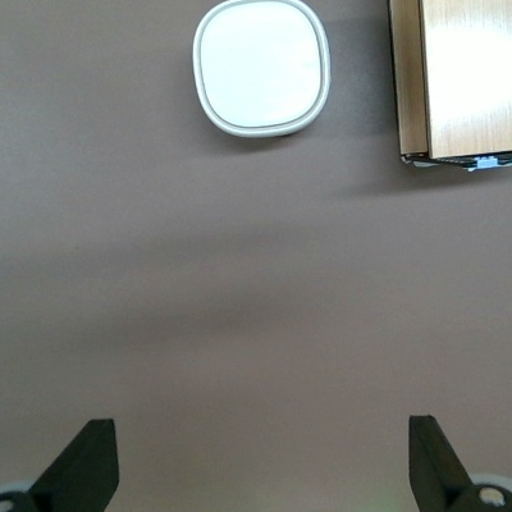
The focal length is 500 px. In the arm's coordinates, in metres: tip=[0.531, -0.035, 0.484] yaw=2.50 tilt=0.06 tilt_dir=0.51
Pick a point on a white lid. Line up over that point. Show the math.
White lid: at (260, 46)
Where the gripper would land: (302, 213)
Gap right in the picture ≈ -0.035 m
Gap up in the picture ≈ 0.179 m
Picture right, in the arm's axes = (cos(yaw), sin(yaw)) = (cos(2.50), sin(2.50)) = (-0.801, 0.598)
Picture up, in the arm's axes = (-sin(yaw), cos(yaw)) = (-0.598, -0.801)
Move = gap right · picture right + gap up · picture up = -0.035 · (-0.801, 0.598) + 0.179 · (-0.598, -0.801) = (-0.079, -0.164) m
New position = tip + move = (0.531, -0.035) + (-0.079, -0.164) = (0.452, -0.199) m
Distance to move = √((-0.079)² + (-0.164)²) = 0.182 m
Already lined up (within 0.02 m)? 0.182 ≥ 0.02, so no
